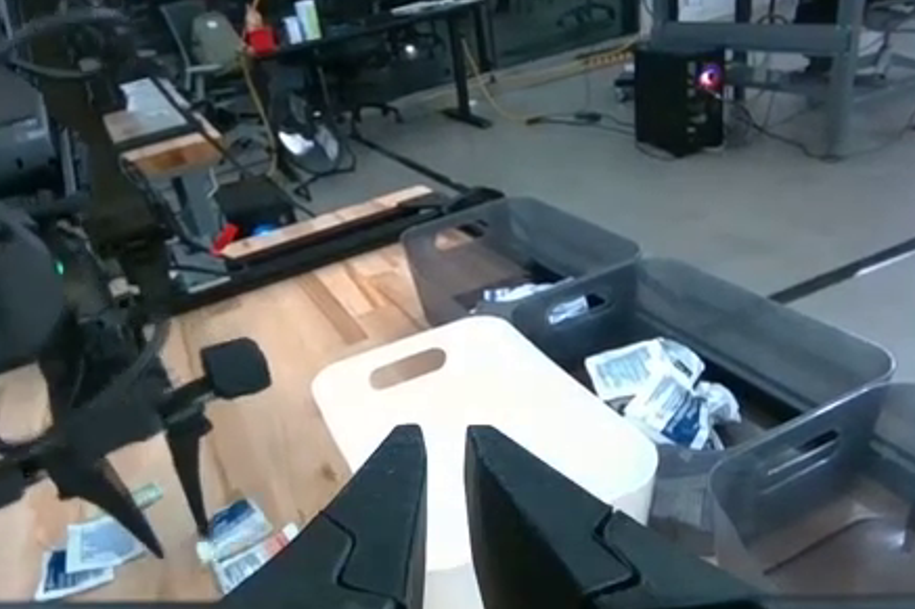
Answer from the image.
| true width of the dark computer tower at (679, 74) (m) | 0.41 |
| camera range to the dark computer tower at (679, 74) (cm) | 302 |
